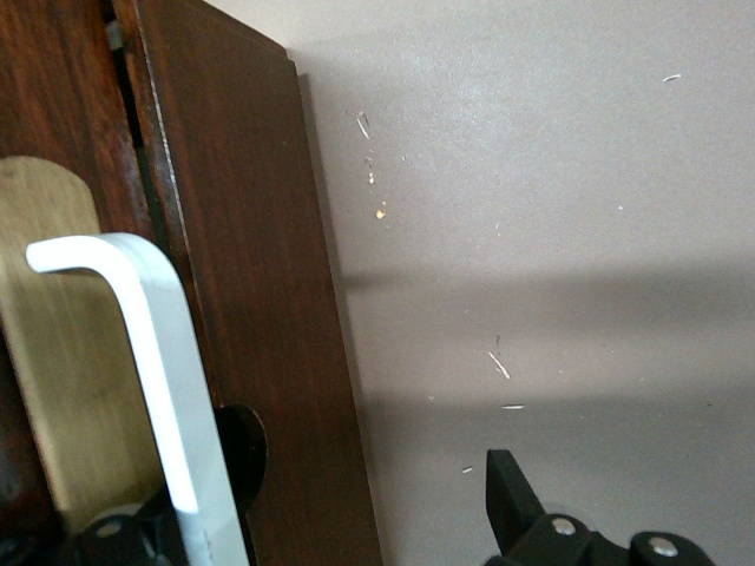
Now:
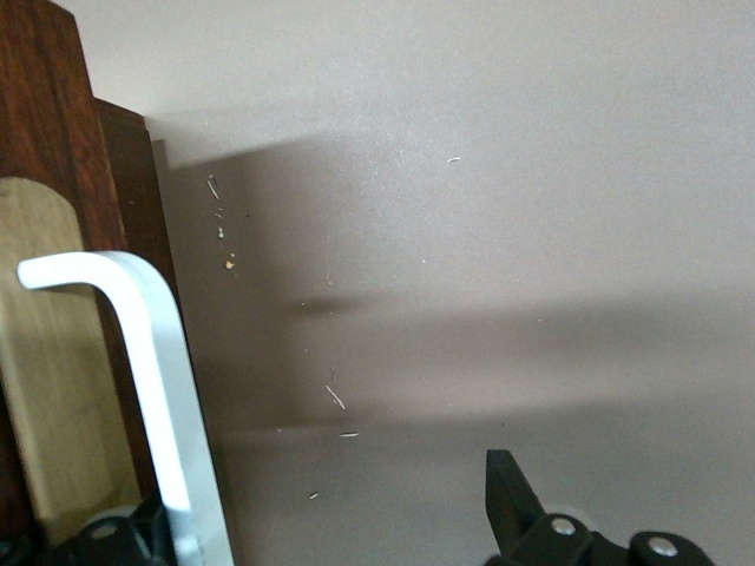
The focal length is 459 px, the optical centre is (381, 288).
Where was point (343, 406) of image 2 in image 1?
[508, 375]
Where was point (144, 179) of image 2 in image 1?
[292, 118]
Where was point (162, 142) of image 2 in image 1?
[306, 76]
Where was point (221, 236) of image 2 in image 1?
[371, 182]
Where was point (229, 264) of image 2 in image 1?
[380, 214]
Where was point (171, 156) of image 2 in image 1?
[316, 92]
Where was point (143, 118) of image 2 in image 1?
[285, 50]
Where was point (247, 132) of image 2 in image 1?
[405, 59]
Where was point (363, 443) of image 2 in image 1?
[530, 417]
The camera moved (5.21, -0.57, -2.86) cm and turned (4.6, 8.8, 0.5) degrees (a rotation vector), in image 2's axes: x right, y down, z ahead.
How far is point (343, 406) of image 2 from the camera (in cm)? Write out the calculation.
Match in image 1: (508, 375)
Lens distortion: small
With the camera's turn undone = (508, 375) rotated by (-4.6, -8.8, -0.5) degrees = (437, 410)
Disparity in x = 437 - 343 = 94 px
Pixels from centre = 437 - 381 = 56 px
Depth = (focal length * move right - pixels from centre * move ahead) / disparity = (459 * 5.21 - 56 * (-2.86)) / 94 = (2391.39 - (-160.16)) / 94 = 2551.55 / 94 = 27.1 cm
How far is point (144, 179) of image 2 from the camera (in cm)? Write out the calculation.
Match in image 1: (292, 118)
Lens distortion: small
With the camera's turn undone = (292, 118) rotated by (-4.6, -8.8, -0.5) degrees = (218, 154)
Disparity in x = 218 - 144 = 74 px
Pixels from centre = 218 - 381 = -163 px
Depth = (focal length * move right - pixels from centre * move ahead) / disparity = (459 * 5.21 - (-163) * (-2.86)) / 74 = (2391.39 - 466.18) / 74 = 1925.21 / 74 = 26.0 cm
